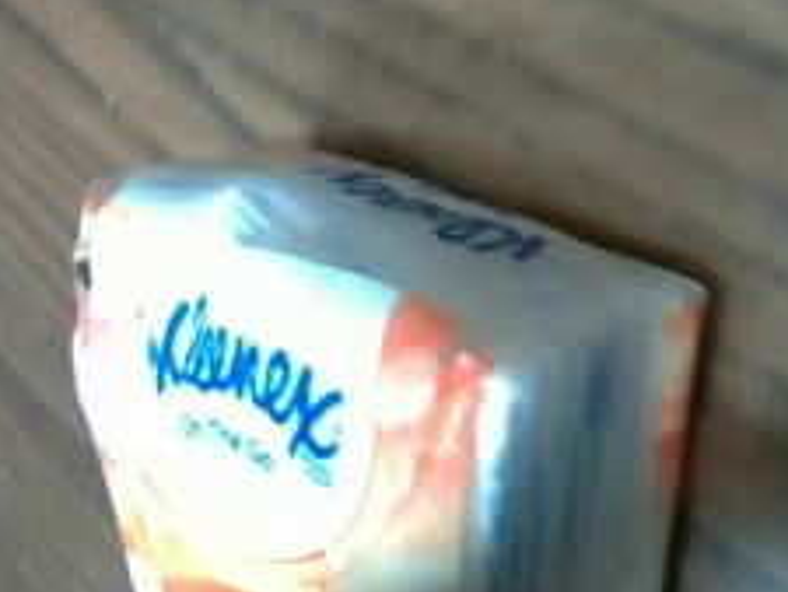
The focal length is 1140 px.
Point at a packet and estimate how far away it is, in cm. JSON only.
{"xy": [383, 373], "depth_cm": 8.0}
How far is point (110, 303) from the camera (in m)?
0.098
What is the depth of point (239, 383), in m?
0.088
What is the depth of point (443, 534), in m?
0.080
